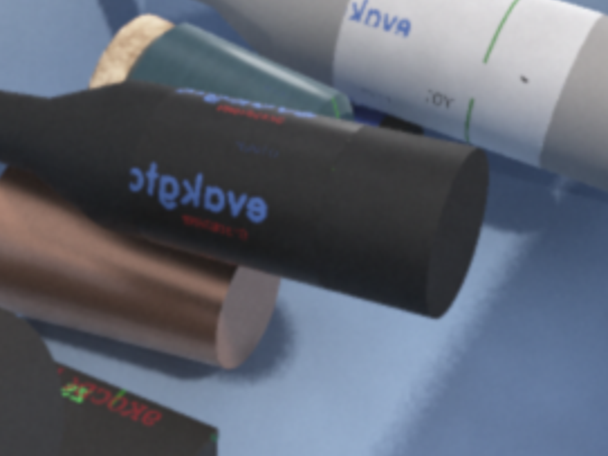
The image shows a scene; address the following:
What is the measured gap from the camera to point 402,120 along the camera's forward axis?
57.2cm

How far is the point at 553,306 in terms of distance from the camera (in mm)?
535

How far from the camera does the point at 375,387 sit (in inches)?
18.71

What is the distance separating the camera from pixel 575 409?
47.2 centimetres

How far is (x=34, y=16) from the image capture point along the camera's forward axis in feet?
1.959

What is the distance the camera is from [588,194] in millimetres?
622

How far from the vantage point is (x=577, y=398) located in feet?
1.569
